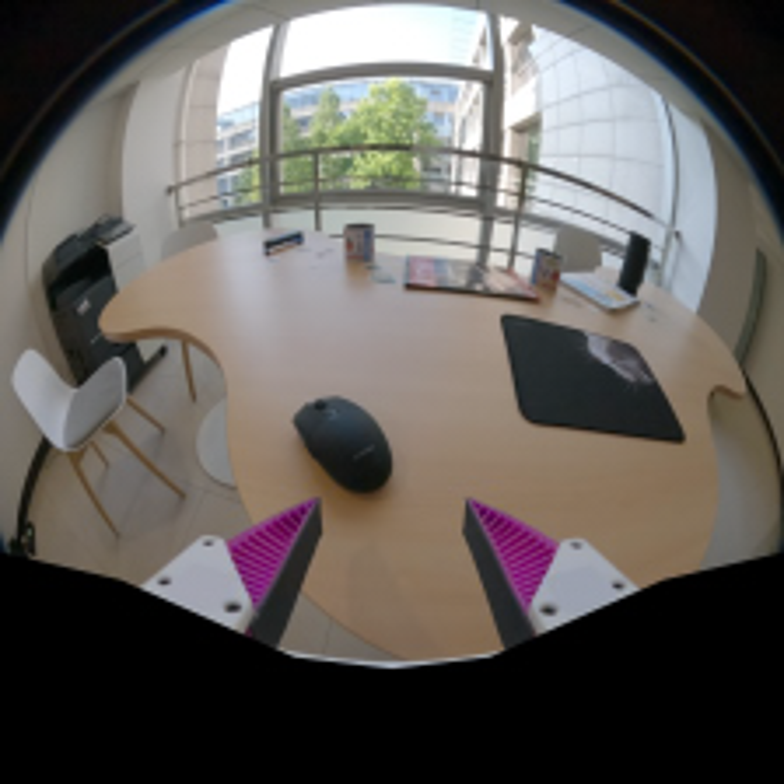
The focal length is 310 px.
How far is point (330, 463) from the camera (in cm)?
23.6
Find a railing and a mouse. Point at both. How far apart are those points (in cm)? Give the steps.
Railing: at (502, 190), depth ≈ 152.7 cm
Mouse: at (341, 435), depth ≈ 24.2 cm
Difference in the image plane ≈ 148.5 cm
Depth difference = 152.7 - 24.2 = 128.5 cm
Total distance = √(difference in the image plane² + depth difference²) = √(148.5² + 128.5²) = 196.4 cm
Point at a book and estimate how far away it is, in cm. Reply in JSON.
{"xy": [435, 274], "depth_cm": 59.9}
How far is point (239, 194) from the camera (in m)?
1.75
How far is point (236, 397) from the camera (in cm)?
32.1
